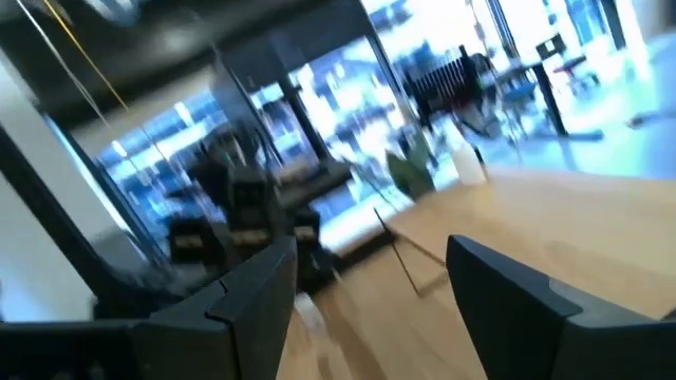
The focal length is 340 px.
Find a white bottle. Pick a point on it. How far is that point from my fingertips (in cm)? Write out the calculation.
Where the fingertips would meet: pixel (377, 249), depth ≈ 10.9 cm
White bottle: pixel (466, 159), depth ≈ 49.2 cm
Ahead = object depth - fingertip depth = 49.2 - 10.9 = 38.3 cm
Right of the fingertips ≈ 16.5 cm
Down from the fingertips ≈ -6.3 cm
Distance = √(ahead² + right² + down²) = √(38.3² + 16.5² + (-6.3)²) = 42.2 cm
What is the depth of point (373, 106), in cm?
358.1
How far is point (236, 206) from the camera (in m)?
0.430
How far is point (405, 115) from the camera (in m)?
3.471
